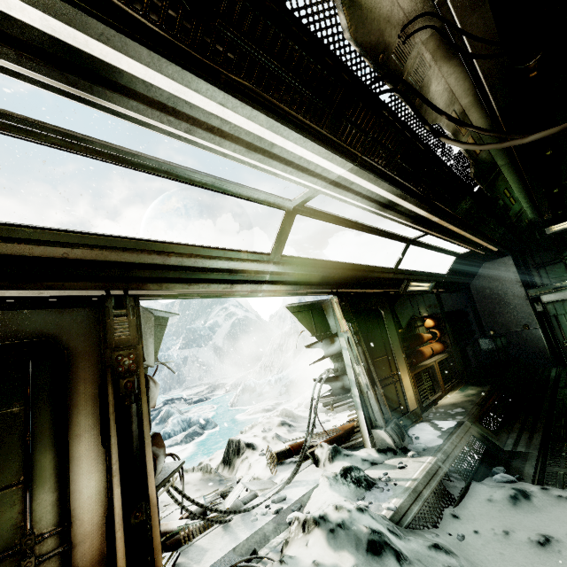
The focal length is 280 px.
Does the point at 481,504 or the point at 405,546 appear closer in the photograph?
the point at 405,546

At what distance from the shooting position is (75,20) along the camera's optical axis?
4.35 ft

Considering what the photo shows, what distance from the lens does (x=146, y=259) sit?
2693 millimetres

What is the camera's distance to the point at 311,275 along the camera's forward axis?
4.45m

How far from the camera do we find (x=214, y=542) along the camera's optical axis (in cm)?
319

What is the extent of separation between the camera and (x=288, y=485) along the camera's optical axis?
164 inches

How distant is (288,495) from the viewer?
3.88m

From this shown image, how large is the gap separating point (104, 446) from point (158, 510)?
709 mm

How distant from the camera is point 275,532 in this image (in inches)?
124

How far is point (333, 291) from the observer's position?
5.02m

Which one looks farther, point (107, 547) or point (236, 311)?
point (236, 311)

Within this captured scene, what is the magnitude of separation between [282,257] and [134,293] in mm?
1847

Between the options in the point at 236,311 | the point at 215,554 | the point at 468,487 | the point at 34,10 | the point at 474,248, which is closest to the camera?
the point at 34,10

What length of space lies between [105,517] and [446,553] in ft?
9.87

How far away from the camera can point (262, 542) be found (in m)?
3.03

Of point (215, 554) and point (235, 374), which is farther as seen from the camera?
point (235, 374)

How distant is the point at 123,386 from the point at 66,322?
0.72 meters

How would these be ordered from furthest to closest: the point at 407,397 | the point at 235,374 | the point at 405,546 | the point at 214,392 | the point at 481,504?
the point at 235,374 > the point at 214,392 > the point at 407,397 > the point at 481,504 > the point at 405,546

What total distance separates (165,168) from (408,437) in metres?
5.19

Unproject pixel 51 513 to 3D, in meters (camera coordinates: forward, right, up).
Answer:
(2.03, -1.66, -1.65)

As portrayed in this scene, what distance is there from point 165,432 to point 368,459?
12.0 metres

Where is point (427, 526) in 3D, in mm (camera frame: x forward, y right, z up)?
(3117, 1583, -2674)

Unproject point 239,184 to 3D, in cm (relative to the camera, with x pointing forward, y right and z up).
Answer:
(287, -44, 100)
